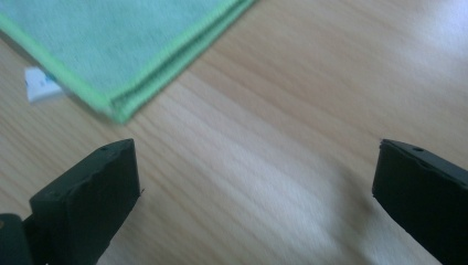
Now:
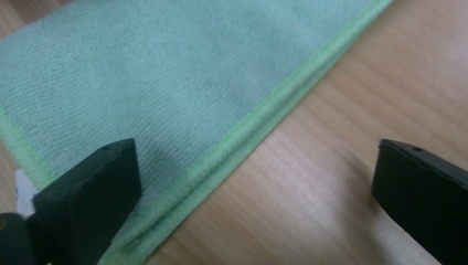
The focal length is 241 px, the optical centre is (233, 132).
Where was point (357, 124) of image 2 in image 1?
[196, 93]
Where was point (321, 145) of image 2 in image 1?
[163, 112]
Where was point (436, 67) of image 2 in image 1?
[268, 44]
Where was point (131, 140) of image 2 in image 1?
on the gripper
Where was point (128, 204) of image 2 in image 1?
on the gripper
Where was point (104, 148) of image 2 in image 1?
on the gripper
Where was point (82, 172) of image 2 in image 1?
on the gripper
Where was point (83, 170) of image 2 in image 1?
on the gripper
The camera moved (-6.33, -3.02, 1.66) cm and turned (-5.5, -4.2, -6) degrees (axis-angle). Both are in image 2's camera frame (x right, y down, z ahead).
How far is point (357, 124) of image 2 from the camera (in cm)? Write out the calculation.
Same point in image 1: (196, 93)
Lens distortion: small
With the camera's turn undone = (196, 93) rotated by (5.5, 4.2, 6) degrees = (219, 66)
Parallax in x = 219 − 357 = -138 px
Pixels from centre = 219 − 233 = -14 px
Depth = (focal length × move right − pixels from centre × move ahead) / parallax = (241 × (-6.33) − (-14) × 1.66) / (-138) = (-1525.53 − (-23.24)) / (-138) = -1502.29 / (-138) = 10.9 cm
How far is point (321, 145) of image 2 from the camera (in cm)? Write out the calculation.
Same point in image 1: (163, 112)
Lens distortion: small
With the camera's turn undone = (163, 112) rotated by (5.5, 4.2, 6) degrees = (185, 83)
Parallax in x = 185 − 321 = -136 px
Pixels from centre = 185 − 233 = -48 px
Depth = (focal length × move right − pixels from centre × move ahead) / parallax = (241 × (-6.33) − (-48) × 1.66) / (-136) = (-1525.53 − (-79.68)) / (-136) = -1445.85 / (-136) = 10.6 cm
